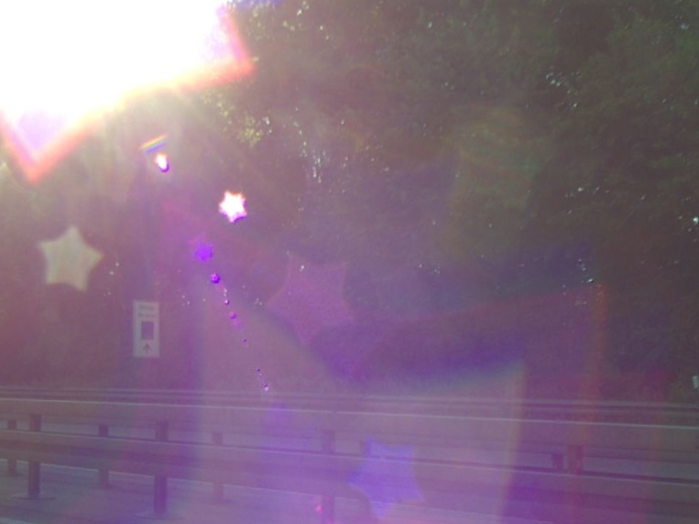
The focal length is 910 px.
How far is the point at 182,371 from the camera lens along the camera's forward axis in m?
31.0

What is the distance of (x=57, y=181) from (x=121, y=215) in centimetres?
307

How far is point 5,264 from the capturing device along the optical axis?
37.2m

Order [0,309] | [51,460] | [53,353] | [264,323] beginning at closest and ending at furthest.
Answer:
[51,460] < [264,323] < [53,353] < [0,309]

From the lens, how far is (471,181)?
26273mm

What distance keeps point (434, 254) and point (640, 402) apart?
7.52 metres

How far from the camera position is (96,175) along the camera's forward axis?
31691mm

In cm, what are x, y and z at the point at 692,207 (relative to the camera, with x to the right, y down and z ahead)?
(742, -111, 2129)

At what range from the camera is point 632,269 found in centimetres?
2328

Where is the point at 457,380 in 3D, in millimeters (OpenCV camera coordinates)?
(2818, 3110, 24715)

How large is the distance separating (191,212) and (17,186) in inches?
385

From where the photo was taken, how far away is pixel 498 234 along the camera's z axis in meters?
25.4

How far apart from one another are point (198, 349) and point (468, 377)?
10299 mm

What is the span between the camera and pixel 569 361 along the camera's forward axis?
78.7ft

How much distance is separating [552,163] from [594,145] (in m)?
2.10

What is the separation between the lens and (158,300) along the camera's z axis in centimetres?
3317

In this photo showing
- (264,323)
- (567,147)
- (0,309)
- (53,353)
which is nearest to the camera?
(567,147)

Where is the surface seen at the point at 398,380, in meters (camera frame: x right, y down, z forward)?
(1.35, 3.30, 26.09)

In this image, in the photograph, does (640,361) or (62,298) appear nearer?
(640,361)

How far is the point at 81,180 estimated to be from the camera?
32225 mm

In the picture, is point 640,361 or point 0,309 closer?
point 640,361

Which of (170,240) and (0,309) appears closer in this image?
(170,240)

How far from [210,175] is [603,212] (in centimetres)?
1323
